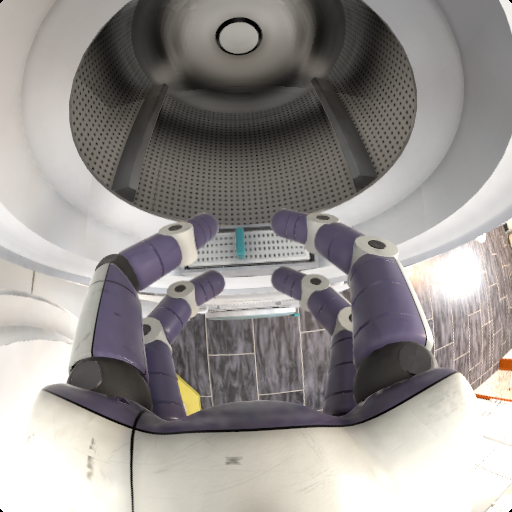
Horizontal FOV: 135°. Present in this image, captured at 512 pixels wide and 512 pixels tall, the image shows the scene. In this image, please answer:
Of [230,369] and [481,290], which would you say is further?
[481,290]

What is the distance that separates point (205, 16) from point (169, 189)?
1.266 ft

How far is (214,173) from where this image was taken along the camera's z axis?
0.440 m

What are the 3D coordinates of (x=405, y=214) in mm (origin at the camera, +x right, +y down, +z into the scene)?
(177, -49, 211)

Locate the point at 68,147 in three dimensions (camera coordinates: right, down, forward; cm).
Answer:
(-15.8, -9.2, 11.8)

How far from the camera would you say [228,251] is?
1.011 feet

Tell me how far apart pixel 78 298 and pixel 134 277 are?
17.72 inches

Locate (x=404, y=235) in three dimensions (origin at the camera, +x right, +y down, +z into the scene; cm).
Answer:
(17.7, -2.4, 21.7)

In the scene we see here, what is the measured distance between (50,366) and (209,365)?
130.8cm

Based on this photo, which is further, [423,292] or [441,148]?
[423,292]

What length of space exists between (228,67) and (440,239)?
0.538m

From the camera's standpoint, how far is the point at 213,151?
457 millimetres

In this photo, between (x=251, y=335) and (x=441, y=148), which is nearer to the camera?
(x=441, y=148)

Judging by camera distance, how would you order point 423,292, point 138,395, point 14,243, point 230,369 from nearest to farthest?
point 138,395 → point 14,243 → point 230,369 → point 423,292

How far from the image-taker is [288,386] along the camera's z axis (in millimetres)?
1258

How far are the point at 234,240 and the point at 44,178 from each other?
0.832 ft

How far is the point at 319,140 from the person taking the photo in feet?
1.332

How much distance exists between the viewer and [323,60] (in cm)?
34.8

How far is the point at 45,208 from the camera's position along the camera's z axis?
0.410 feet

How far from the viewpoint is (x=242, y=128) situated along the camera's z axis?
494mm

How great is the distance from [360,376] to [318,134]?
47.8 centimetres

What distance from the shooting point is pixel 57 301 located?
311mm

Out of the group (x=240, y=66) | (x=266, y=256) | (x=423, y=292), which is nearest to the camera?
(x=266, y=256)
